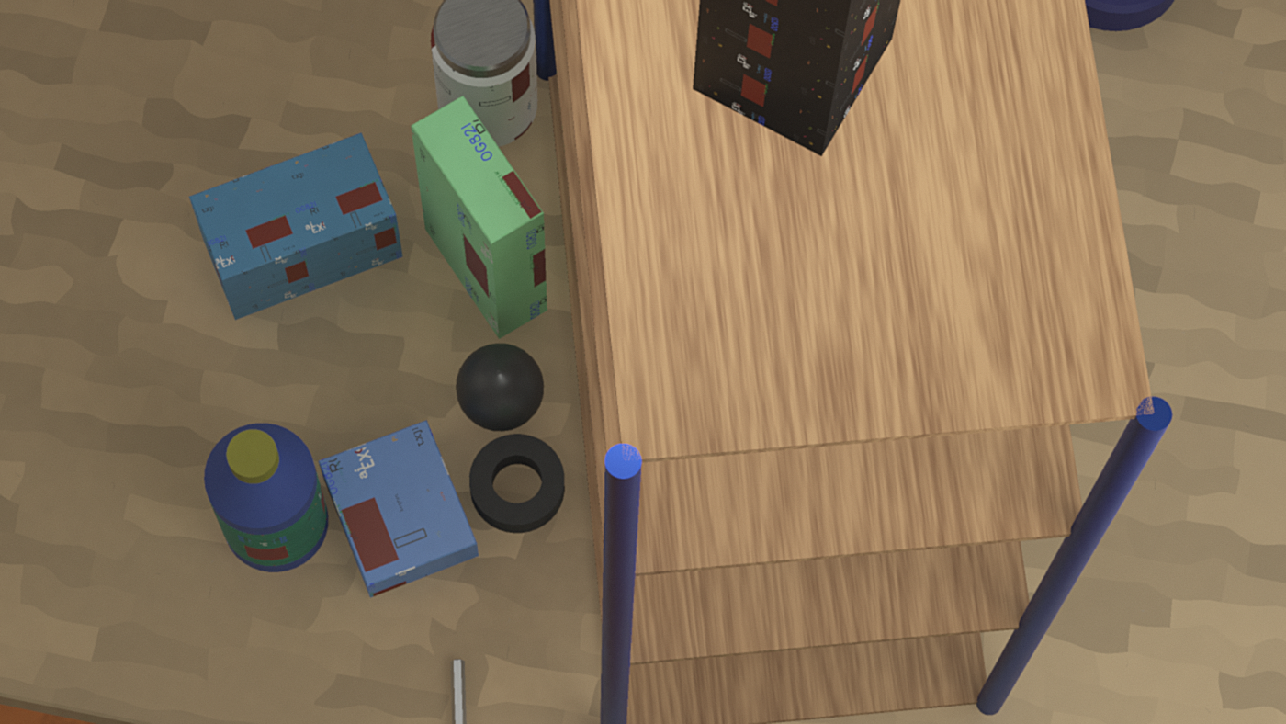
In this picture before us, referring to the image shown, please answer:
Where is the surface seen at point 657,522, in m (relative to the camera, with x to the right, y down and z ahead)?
(0.007, 0.081, 1.458)

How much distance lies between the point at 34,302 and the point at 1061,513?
0.758m

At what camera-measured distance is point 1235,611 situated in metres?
1.838

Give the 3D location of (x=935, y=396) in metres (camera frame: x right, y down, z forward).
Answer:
(0.131, 0.015, 1.286)

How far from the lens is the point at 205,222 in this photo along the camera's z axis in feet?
6.027

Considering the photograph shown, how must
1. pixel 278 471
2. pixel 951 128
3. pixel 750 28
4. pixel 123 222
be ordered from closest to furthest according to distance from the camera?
pixel 750 28 < pixel 951 128 < pixel 278 471 < pixel 123 222

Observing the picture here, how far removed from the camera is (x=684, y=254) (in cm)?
130.7

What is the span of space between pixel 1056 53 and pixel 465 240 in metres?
0.557

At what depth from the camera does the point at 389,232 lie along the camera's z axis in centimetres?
186.4

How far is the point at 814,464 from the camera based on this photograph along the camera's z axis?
57.87 inches

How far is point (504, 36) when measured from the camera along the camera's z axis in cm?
183.2

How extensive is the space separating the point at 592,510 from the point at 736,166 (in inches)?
22.12

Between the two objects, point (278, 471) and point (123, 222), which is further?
point (123, 222)

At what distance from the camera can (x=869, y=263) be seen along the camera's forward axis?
1.307m

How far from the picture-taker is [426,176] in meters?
1.807

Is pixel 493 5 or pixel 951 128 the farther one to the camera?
pixel 493 5

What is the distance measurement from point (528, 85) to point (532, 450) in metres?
0.239
